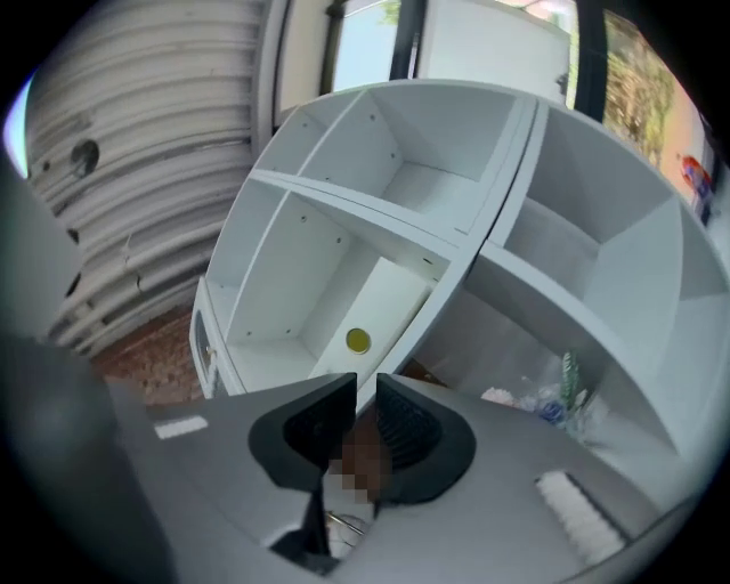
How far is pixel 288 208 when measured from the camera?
0.949ft

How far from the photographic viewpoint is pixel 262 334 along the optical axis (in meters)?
0.409

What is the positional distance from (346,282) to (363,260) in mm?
77

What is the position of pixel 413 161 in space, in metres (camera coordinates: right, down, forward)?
(0.131, -0.366, 0.416)

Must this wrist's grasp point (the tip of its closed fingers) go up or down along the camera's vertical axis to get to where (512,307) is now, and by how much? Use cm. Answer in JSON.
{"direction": "up", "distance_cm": 2.8}

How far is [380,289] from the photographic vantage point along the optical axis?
0.166 meters

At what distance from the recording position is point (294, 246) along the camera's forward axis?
1.144 ft

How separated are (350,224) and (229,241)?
0.465 meters

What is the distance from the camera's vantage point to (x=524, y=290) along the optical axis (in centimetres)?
13.0

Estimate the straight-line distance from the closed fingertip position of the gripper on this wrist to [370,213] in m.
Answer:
0.164

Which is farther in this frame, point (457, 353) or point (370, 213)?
point (457, 353)

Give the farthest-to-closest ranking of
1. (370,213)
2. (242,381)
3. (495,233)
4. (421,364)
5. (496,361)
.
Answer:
(421,364) → (496,361) → (242,381) → (370,213) → (495,233)

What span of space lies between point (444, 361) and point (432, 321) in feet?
2.367

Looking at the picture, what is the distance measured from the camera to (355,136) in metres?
0.288

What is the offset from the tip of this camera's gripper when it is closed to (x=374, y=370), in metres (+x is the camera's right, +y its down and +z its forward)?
(0.014, 0.029, 0.059)

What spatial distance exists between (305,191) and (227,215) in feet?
4.579

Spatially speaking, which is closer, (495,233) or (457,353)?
(495,233)

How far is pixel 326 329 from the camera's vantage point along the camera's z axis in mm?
487

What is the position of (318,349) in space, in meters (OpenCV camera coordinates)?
(-0.147, 0.181, 0.493)

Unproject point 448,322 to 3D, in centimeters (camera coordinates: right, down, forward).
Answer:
(33.0, 13.2, 65.6)

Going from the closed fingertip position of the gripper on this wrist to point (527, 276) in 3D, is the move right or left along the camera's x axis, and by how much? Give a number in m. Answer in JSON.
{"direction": "right", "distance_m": 0.141}

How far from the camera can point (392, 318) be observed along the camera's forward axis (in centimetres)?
16.0

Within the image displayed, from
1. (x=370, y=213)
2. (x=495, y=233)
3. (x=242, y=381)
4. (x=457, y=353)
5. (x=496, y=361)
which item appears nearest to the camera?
(x=495, y=233)

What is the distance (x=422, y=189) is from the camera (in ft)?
1.347

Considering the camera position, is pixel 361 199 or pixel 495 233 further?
pixel 361 199

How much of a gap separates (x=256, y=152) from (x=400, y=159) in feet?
3.840

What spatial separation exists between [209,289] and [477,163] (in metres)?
0.821
